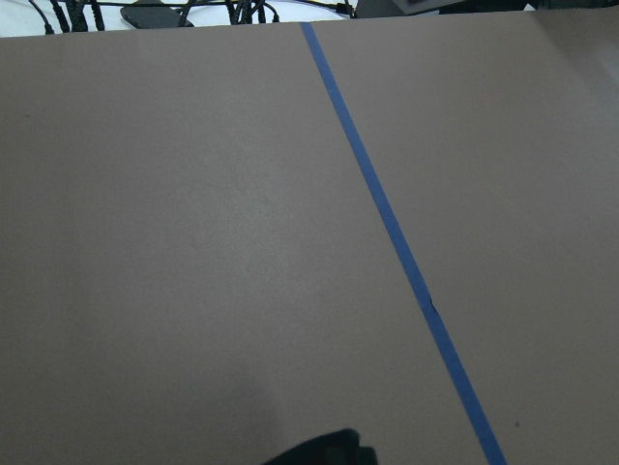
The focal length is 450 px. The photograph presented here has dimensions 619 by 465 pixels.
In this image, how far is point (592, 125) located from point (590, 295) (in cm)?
17.4

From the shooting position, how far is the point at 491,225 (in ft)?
1.034

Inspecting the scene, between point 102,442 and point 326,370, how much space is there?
4.50 inches

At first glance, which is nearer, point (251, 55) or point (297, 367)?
point (297, 367)

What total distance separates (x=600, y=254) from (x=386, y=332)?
17.8 cm

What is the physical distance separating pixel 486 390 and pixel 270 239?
153 mm

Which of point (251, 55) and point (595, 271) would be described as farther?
point (251, 55)

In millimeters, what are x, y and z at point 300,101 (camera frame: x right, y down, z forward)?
(-8, -100, 344)

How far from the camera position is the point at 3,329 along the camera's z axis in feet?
0.742

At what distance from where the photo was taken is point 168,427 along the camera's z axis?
21.7 cm

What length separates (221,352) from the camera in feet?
0.786

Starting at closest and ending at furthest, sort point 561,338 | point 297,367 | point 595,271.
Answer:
point 297,367
point 561,338
point 595,271

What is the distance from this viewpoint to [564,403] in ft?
0.847

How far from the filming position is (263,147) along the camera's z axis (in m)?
0.315

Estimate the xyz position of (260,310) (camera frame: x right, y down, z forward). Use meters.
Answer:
(-0.029, 0.045, 0.255)

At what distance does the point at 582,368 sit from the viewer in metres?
0.271

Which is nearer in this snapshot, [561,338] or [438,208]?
[561,338]

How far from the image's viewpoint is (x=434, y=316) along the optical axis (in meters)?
0.272

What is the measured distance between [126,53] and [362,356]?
0.278 m

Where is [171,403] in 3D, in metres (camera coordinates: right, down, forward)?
(-0.069, 0.086, 0.223)

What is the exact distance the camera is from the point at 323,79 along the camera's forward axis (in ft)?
1.183

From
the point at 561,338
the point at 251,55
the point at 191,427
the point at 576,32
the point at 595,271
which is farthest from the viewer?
the point at 576,32

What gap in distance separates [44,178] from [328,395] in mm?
213
